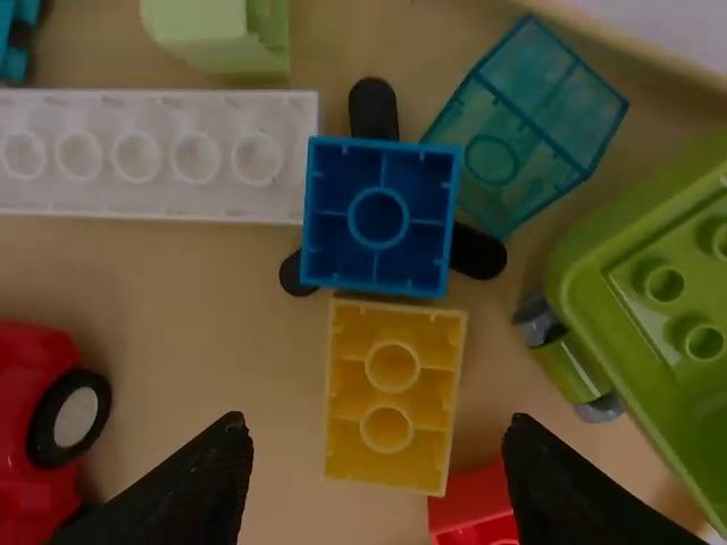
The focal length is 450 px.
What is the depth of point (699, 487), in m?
0.08
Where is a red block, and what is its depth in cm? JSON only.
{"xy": [473, 516], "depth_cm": 11.5}
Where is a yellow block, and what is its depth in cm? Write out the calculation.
Location: (394, 354)
Endpoints: (326, 388), (455, 404)
Size in the image = sqrt((455 - 326)^2 + (404 - 388)^2) = 130 px
Physical size ≈ 3.3 cm
Distance = focal length * physical size / size in the image = 450 * 3.3 / 130 = 11.4 cm
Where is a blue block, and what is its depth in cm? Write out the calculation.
Location: (379, 198)
Endpoints: (373, 291), (385, 142)
Size in the image = sqrt((385 - 373)^2 + (291 - 142)^2) = 149 px
Physical size ≈ 3.1 cm
Distance = focal length * physical size / size in the image = 450 * 3.1 / 149 = 9.4 cm
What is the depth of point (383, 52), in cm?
11.5
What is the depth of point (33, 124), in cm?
11.6
